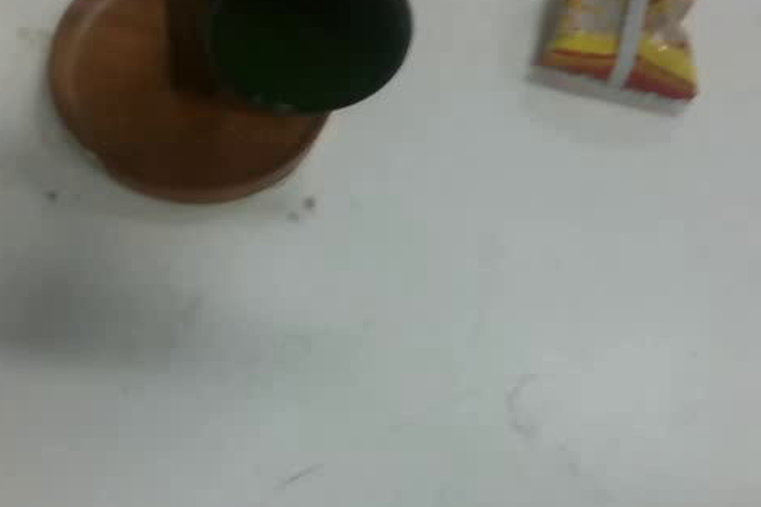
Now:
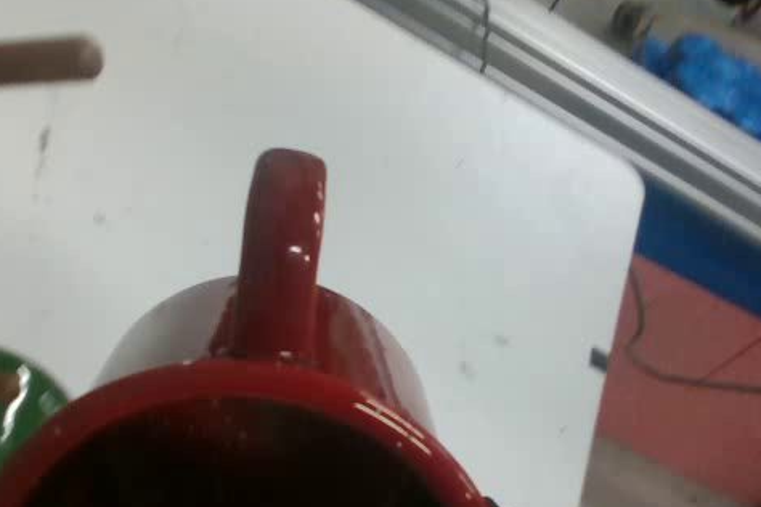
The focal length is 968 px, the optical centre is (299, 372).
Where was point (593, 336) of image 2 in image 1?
out of view
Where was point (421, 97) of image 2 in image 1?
out of view
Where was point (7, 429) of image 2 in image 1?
out of view
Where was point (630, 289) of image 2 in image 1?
out of view
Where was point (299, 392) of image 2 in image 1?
out of view
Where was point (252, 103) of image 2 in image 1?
out of view
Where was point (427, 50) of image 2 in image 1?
out of view
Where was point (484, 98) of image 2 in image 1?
out of view
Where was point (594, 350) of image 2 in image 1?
out of view
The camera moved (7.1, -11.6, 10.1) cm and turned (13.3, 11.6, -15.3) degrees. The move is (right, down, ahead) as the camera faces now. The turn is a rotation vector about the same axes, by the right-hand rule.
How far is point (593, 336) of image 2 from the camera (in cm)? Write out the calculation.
Same point in image 1: out of view, so can't triangulate
Estimated depth ≈ 64.9 cm
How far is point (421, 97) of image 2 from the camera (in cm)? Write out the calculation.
Same point in image 1: out of view, so can't triangulate
Estimated depth ≈ 70.4 cm
